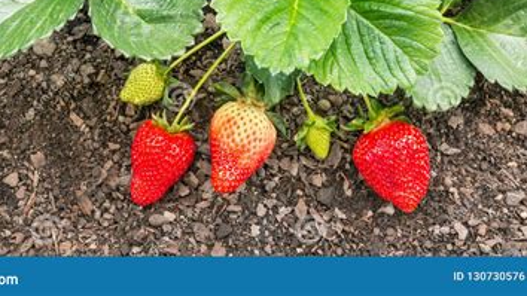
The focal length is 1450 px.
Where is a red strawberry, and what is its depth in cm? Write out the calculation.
Pixel: (238, 143)
Endpoints: (224, 192), (250, 101)
Apparent span = sqrt((250 - 224)^2 + (192 - 101)^2) = 95 px
Actual span ≈ 4.2 cm
Depth = focal length * actual span / apparent span = 1450 * 4.2 / 95 = 64.1 cm
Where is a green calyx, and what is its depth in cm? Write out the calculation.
Pixel: (375, 116)
Endpoints: (344, 127), (404, 107)
Apparent span = sqrt((404 - 344)^2 + (127 - 107)^2) = 63 px
Actual span ≈ 2.8 cm
Depth = focal length * actual span / apparent span = 1450 * 2.8 / 63 = 64.4 cm
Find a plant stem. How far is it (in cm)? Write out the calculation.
Pixel: (203, 82)
Endpoints: (173, 125), (232, 43)
Apparent span = sqrt((232 - 173)^2 + (125 - 43)^2) = 101 px
Actual span ≈ 4.6 cm
Depth = focal length * actual span / apparent span = 1450 * 4.6 / 101 = 66.0 cm
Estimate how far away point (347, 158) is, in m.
0.674
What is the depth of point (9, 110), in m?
0.672
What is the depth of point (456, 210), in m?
0.669
